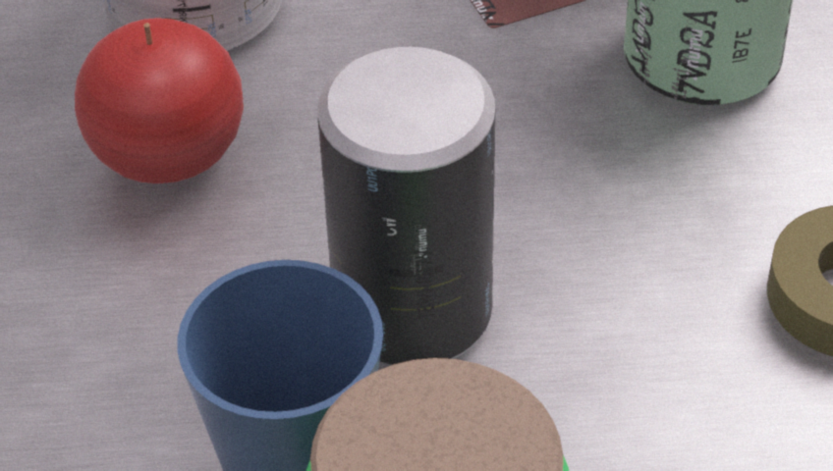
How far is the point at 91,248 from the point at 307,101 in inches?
5.03

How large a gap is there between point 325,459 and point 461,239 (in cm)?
13.3

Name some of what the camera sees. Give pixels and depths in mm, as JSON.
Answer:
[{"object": "can", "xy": [413, 195], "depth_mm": 680}]

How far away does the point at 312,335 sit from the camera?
27.74 inches

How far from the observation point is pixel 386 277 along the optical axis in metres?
0.715

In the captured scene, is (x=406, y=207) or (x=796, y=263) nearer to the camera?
(x=406, y=207)

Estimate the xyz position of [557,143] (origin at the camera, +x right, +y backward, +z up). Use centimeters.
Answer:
(6.4, -84.5, 4.2)

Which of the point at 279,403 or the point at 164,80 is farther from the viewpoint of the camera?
the point at 164,80

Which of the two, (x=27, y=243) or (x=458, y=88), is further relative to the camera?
(x=27, y=243)

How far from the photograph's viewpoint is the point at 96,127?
79.5cm

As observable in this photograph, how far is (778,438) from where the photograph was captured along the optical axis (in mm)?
732

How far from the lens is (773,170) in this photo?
0.831m

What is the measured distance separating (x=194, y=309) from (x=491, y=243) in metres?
0.130

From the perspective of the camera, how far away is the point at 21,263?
803 millimetres

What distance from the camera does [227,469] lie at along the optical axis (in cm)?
68.8

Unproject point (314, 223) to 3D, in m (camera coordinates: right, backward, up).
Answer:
(-0.044, -0.815, 0.005)

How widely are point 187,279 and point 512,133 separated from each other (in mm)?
165

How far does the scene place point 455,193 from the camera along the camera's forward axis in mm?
687
